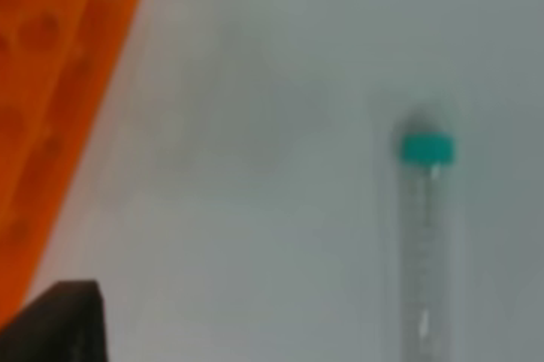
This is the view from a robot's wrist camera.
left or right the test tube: right
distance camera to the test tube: 13.7 inches
